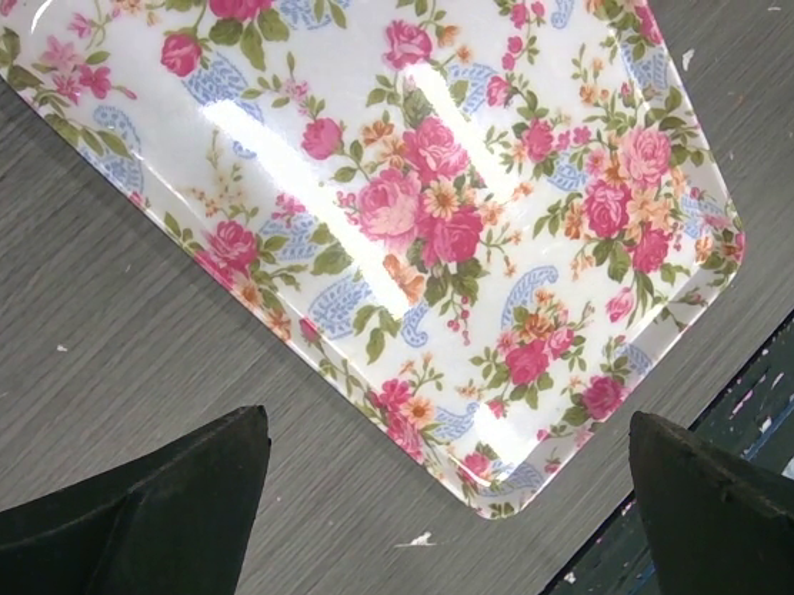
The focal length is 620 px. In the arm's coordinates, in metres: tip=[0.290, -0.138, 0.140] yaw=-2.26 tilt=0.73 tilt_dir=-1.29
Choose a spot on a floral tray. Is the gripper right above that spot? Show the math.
Floral tray: at (424, 167)
Where the gripper would land: (316, 314)
Gap right in the image ≈ 0.048 m
Gap up in the image ≈ 0.058 m
Image right, in the arm's axes = (cos(yaw), sin(yaw)) = (cos(-2.26), sin(-2.26)) = (-0.636, -0.772)
Image up, in the arm's axes = (-sin(yaw), cos(yaw)) = (0.772, -0.636)
Move = gap right × image right + gap up × image up = 0.048 × (-0.636, -0.772) + 0.058 × (0.772, -0.636) = (0.014, -0.074) m
Target = tip + move = (0.290, -0.138) + (0.014, -0.074) = (0.304, -0.212) m
Length of the move = √(0.014² + (-0.074)²) = 0.075 m
Lined up (within 0.02 m)? 0.075 ≥ 0.02, so no
